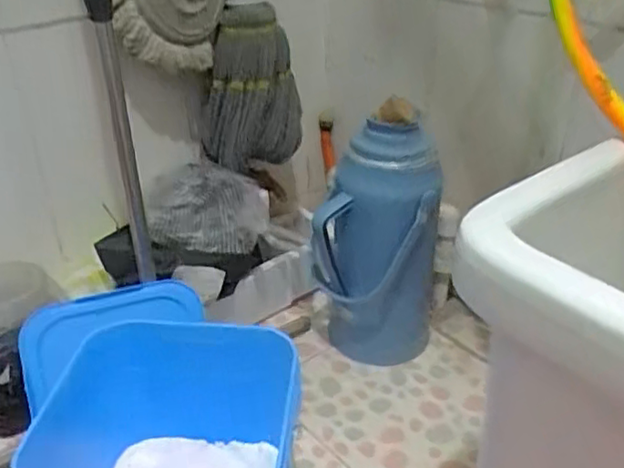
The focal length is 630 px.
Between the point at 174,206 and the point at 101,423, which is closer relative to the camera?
the point at 101,423

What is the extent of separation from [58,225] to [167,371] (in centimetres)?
42.2

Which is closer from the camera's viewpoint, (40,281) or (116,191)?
(40,281)

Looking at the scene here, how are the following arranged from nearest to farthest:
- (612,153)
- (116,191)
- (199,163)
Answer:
(612,153), (116,191), (199,163)

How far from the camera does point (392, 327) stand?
3.288ft

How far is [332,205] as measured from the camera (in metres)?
0.905

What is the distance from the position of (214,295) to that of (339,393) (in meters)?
0.245

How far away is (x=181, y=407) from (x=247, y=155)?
0.506 metres

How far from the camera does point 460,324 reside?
1094mm

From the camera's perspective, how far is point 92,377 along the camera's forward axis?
29.38 inches

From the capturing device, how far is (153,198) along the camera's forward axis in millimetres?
995

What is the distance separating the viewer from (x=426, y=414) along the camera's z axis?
91.7 cm

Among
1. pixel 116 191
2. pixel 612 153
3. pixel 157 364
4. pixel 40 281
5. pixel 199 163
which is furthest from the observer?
pixel 199 163

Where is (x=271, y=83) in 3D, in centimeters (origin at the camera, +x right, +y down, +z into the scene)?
(-6.4, -23.9, 100.5)

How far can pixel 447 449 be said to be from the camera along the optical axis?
33.53 inches

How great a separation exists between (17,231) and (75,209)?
0.107 meters

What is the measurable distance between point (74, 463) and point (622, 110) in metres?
0.716

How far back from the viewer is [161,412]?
785mm

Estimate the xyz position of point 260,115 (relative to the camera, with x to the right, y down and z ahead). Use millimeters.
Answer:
(-84, -191, 1019)

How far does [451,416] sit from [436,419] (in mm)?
21

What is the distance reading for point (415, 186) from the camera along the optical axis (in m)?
0.855

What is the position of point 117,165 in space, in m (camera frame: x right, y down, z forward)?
(-0.313, -0.110, 1.016)

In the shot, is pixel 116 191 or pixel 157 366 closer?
pixel 157 366
